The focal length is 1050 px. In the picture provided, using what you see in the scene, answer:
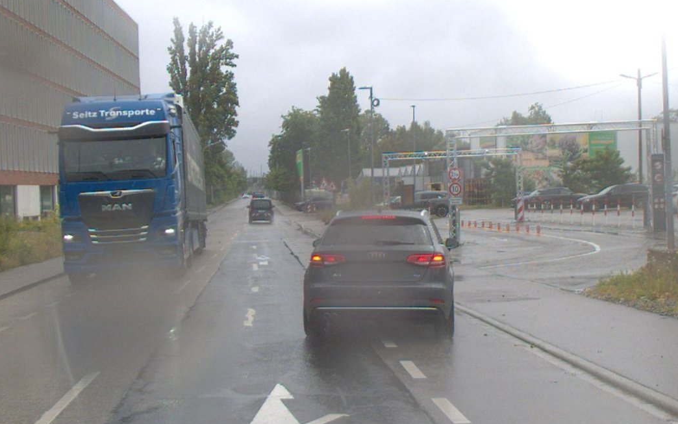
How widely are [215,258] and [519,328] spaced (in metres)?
19.3

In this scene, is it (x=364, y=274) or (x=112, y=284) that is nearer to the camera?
(x=364, y=274)

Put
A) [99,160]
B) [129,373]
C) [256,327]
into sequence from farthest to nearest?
[99,160], [256,327], [129,373]

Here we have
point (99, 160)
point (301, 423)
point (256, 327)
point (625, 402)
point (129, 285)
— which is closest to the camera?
point (301, 423)

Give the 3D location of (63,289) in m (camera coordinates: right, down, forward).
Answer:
(-5.68, 1.54, 21.74)

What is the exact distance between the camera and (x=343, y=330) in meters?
11.3

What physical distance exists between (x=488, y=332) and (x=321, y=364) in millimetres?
2318

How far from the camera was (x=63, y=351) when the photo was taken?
1162cm

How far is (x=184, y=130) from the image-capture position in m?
25.3

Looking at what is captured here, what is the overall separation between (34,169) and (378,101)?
3707 cm

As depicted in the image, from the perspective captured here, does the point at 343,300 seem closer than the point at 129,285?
Yes

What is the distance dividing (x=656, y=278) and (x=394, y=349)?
21.3ft

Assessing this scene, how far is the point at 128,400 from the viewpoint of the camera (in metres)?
8.25

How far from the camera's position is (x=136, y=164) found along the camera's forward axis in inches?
883

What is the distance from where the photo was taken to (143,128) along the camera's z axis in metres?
22.6

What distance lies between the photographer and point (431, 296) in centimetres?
1122

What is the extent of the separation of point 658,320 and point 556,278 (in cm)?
749

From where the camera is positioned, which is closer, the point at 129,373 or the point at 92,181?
the point at 129,373

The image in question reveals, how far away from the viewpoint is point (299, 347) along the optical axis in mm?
11402

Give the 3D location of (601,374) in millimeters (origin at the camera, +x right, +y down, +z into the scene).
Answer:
(2318, 1366, 9228)

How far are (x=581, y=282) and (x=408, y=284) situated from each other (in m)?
8.15

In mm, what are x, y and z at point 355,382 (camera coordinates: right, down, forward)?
(179, 1738, 11245)

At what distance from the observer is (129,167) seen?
22.4m
